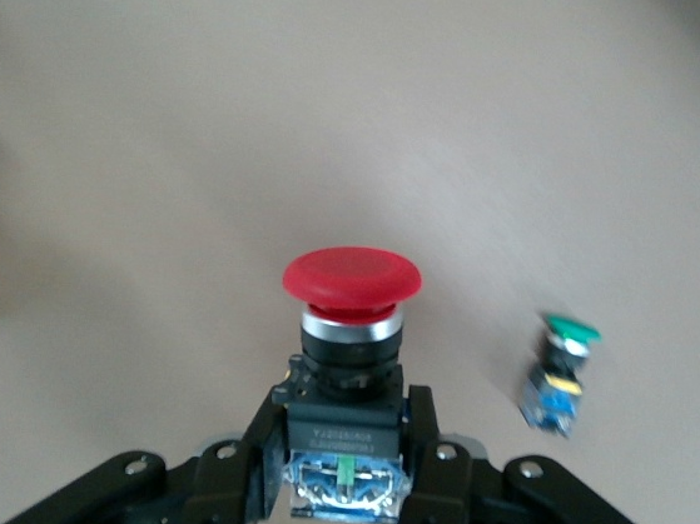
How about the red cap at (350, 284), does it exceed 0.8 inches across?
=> Yes.
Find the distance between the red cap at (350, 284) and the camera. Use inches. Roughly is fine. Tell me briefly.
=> Roughly 5 inches.
